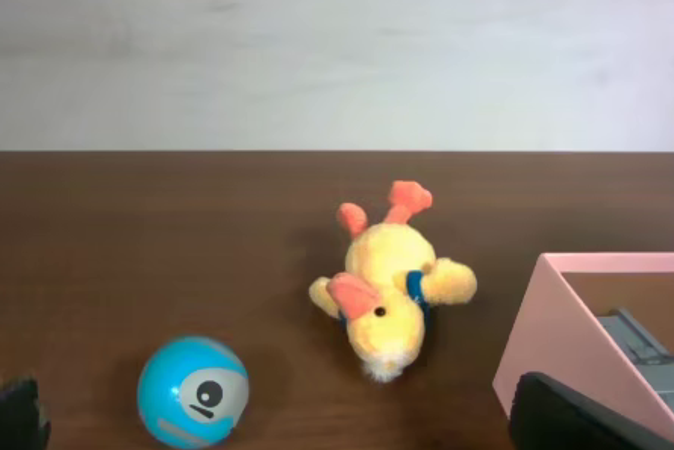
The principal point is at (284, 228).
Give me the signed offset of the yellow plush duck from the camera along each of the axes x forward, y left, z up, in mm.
(327, -75, -35)
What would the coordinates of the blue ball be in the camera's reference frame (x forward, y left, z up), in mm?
(240, 44, -77)
